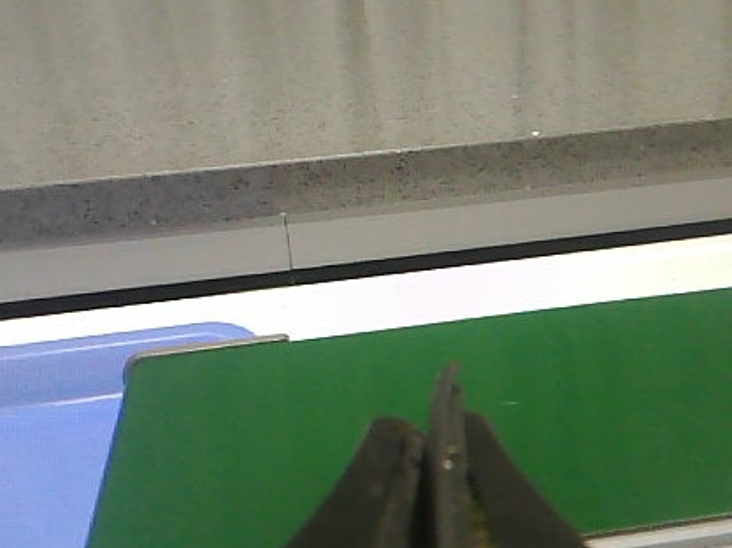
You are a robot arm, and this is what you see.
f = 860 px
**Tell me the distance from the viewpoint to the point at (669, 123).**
0.578 metres

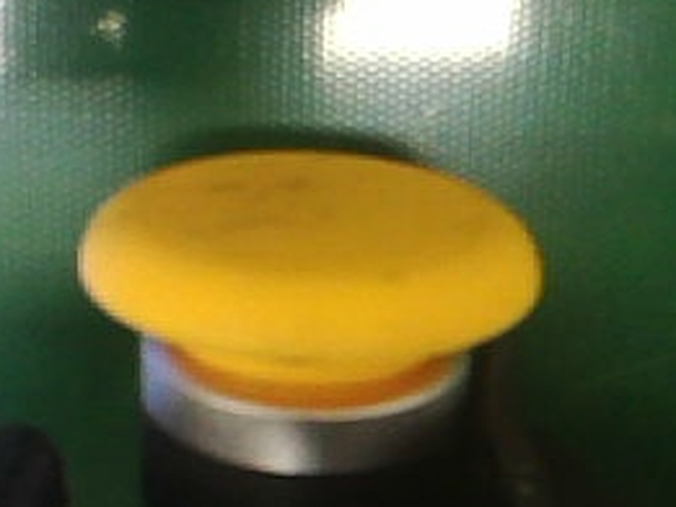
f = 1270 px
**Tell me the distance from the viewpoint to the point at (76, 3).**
0.123 metres

